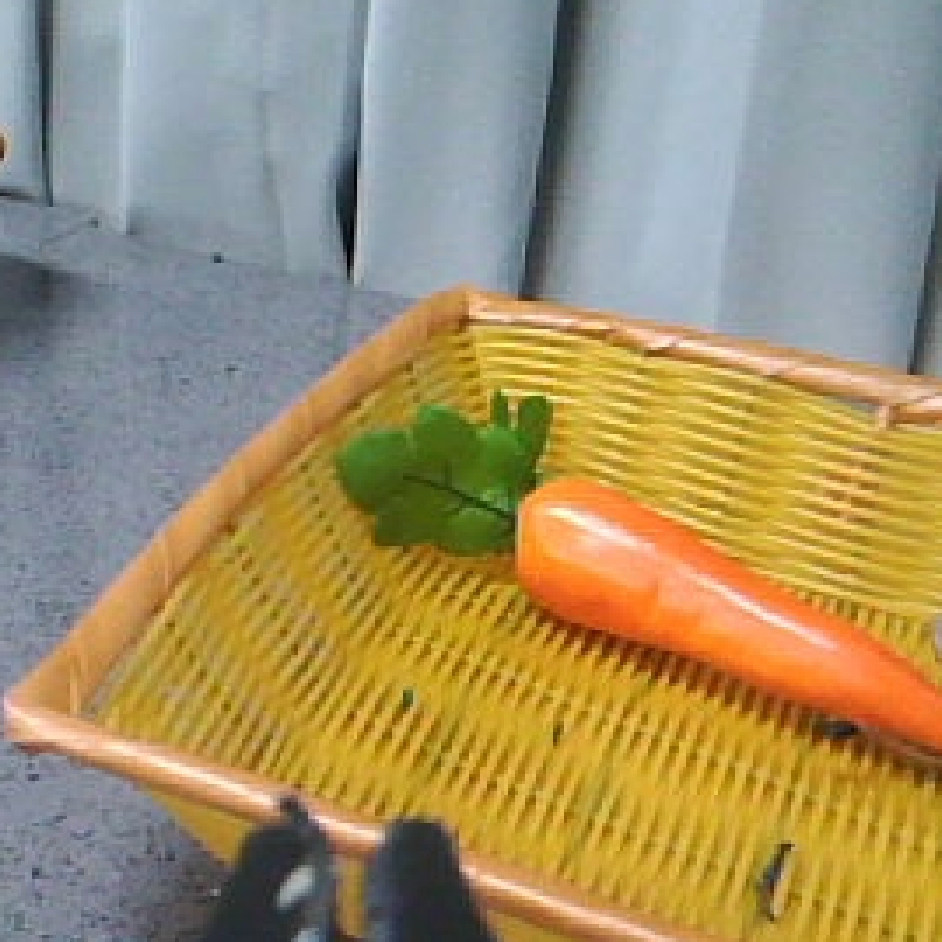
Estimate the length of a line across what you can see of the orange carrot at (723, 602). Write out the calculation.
Real span ≈ 12.2 cm
Opposite edges: (514, 526), (925, 677)
Span in the image = sqrt((925 - 514)^2 + (677 - 526)^2) = 438 px
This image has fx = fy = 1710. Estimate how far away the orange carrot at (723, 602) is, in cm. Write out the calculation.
Distance from the camera = focal length * real span / span in the image = 1710 * 12.2 / 438 = 47.6 cm
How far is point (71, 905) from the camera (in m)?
0.41
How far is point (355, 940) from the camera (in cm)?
38.8
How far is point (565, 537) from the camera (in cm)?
50.3
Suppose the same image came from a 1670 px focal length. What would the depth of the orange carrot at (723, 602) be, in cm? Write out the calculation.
Distance from the camera = focal length * real span / span in the image = 1670 * 12.2 / 438 = 46.5 cm
